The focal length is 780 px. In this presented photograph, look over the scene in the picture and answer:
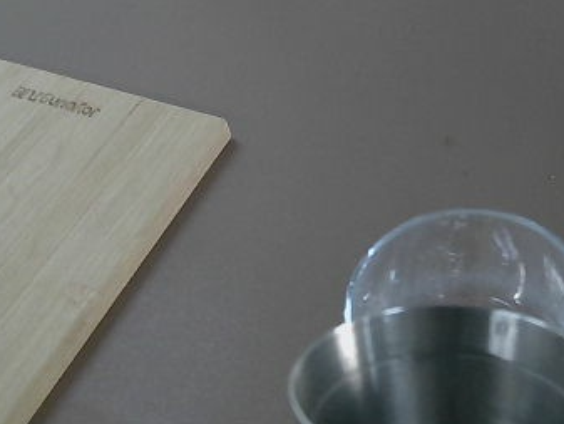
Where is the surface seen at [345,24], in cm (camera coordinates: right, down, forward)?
(4.6, -13.7, 56.6)

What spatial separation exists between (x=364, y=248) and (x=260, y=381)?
0.095 metres

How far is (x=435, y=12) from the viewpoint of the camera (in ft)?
1.827

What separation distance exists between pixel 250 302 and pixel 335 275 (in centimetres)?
4.9

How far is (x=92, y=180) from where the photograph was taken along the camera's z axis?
19.33 inches

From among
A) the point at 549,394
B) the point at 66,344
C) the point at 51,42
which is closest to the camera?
the point at 549,394

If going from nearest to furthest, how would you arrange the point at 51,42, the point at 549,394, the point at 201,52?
the point at 549,394
the point at 201,52
the point at 51,42

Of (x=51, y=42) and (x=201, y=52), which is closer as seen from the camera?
(x=201, y=52)

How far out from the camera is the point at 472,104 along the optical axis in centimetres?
49.4

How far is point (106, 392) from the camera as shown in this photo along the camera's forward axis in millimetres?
416

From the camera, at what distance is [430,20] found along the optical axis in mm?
553

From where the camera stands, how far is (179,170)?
48.4 cm

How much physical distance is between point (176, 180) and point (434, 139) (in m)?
0.160

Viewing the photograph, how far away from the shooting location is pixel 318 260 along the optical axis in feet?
1.449

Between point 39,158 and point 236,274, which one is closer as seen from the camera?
point 236,274

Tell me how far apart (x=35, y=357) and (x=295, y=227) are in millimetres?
154

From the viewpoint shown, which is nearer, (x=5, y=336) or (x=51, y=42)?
(x=5, y=336)

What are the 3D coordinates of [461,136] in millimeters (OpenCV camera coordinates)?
(112, -47, 480)

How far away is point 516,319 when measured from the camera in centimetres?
18.1

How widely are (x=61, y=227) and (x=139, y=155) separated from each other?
6.5cm

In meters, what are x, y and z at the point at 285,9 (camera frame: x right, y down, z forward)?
(0.003, -0.152, 0.589)

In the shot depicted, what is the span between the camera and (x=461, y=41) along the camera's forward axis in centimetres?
53.3
